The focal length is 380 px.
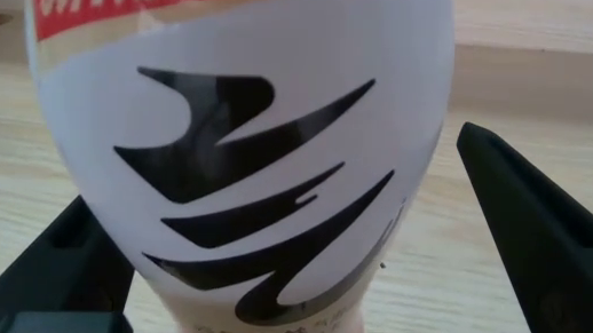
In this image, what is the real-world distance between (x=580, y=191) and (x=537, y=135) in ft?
0.174

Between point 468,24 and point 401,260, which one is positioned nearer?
point 401,260

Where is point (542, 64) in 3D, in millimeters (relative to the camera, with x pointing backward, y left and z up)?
(-347, -228, 95)

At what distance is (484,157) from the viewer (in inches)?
4.11

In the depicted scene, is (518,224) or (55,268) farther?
(518,224)

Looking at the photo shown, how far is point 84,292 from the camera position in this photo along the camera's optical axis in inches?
2.77

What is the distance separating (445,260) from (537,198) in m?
0.125

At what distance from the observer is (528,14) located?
1.144 ft

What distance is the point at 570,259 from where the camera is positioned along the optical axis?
0.242 ft

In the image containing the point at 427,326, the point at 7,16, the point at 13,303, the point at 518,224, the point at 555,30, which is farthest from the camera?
the point at 7,16

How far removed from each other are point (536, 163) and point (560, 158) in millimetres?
18

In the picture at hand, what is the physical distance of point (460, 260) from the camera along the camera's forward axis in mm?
202

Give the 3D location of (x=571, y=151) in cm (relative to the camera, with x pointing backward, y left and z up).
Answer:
(-26.2, -19.2, 1.0)

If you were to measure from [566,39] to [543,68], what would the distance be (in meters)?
0.049

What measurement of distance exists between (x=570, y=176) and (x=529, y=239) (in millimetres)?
204

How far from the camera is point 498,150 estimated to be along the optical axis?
10.3 cm

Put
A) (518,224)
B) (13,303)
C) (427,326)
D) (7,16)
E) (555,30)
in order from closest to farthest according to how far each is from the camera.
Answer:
(13,303) < (518,224) < (427,326) < (555,30) < (7,16)

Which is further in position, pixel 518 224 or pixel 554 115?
pixel 554 115

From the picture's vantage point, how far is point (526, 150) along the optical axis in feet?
0.865

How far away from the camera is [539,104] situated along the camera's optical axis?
301mm

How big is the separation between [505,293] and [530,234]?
12.5cm

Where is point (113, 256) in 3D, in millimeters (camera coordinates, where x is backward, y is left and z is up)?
(-84, 41, -20)

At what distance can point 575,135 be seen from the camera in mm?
275
